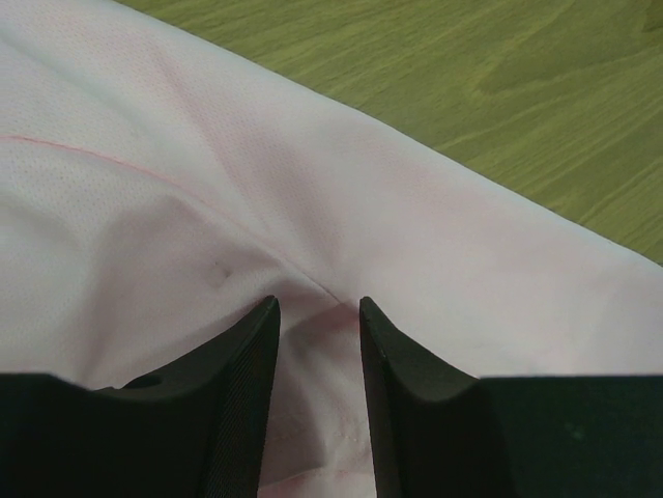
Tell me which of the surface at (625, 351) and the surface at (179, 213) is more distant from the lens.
the surface at (625, 351)
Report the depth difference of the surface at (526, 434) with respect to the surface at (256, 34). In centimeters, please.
-12.8 cm
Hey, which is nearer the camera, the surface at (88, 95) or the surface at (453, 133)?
the surface at (88, 95)
